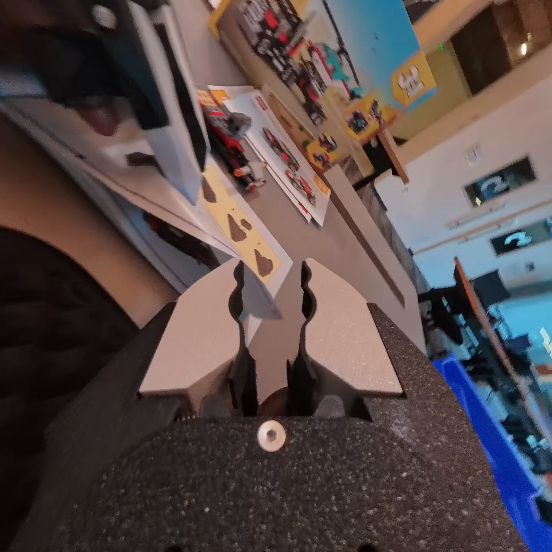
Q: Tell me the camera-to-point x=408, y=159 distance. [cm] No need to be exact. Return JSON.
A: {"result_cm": 406}
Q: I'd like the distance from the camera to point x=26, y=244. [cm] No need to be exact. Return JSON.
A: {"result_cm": 9}
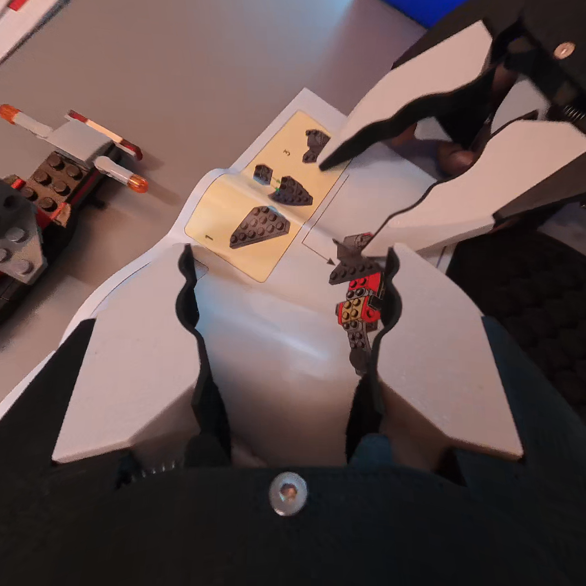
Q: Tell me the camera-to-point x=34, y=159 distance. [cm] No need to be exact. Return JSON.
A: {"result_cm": 14}
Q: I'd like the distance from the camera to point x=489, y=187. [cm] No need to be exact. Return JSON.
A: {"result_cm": 13}
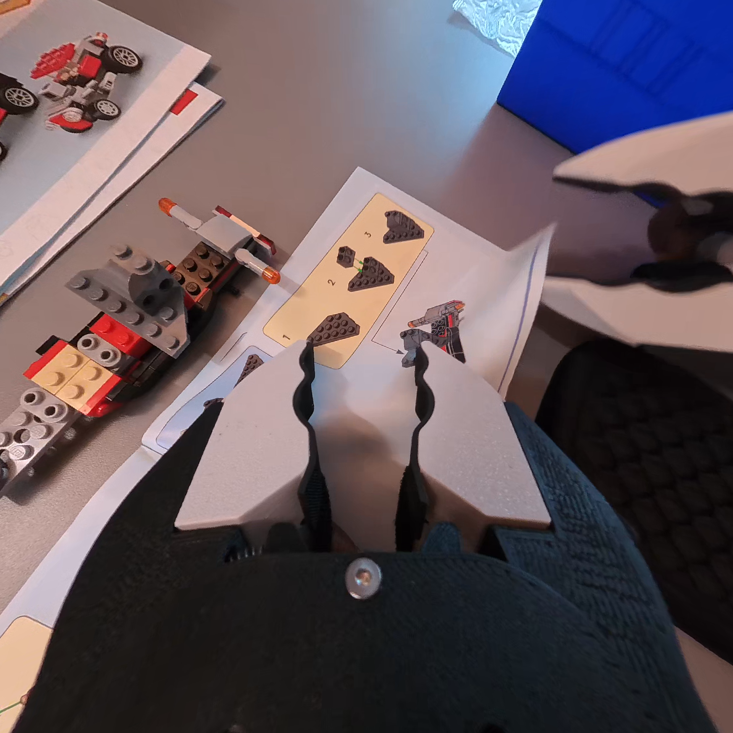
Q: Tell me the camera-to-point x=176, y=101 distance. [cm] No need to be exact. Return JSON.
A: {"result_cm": 17}
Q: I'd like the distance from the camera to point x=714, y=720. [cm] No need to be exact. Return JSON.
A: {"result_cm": 14}
